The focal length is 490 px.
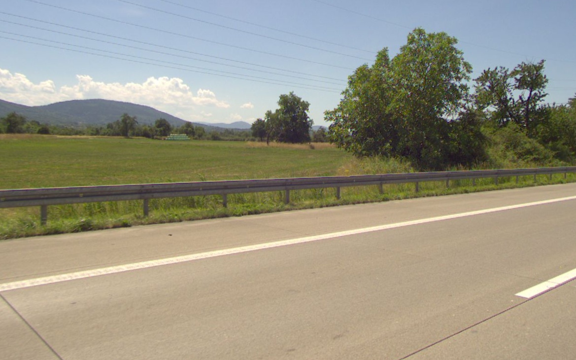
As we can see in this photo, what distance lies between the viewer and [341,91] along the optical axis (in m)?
41.1

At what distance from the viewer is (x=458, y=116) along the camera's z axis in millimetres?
36077

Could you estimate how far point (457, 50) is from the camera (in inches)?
1336

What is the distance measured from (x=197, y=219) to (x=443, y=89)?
97.9 ft

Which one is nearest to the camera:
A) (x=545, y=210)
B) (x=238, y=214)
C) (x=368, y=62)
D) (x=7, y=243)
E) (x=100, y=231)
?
(x=7, y=243)

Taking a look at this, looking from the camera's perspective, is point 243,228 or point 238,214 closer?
point 243,228

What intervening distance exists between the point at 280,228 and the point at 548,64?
1952 inches

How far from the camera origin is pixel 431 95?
105 feet

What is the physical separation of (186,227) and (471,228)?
5394mm

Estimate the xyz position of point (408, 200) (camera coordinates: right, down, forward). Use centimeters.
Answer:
(353, 57, 1436)

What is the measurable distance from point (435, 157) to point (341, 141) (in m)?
10.1

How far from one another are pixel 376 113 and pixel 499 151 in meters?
13.1

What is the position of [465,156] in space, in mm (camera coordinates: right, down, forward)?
(12955, -1656, 35672)

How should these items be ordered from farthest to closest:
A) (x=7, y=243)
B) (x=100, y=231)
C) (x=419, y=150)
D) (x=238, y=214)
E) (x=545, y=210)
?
(x=419, y=150)
(x=545, y=210)
(x=238, y=214)
(x=100, y=231)
(x=7, y=243)

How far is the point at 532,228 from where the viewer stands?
9.35 m

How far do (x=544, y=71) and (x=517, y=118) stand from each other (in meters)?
5.51

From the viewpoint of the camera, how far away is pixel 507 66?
166ft

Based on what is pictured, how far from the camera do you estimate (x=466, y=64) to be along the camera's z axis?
33.5 metres

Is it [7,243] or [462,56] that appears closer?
[7,243]

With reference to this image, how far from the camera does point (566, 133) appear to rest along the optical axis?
50263 millimetres

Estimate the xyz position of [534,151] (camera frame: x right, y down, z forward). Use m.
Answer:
(21.32, -2.39, 42.25)

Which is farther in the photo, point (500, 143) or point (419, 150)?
point (500, 143)

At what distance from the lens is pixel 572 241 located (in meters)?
8.08
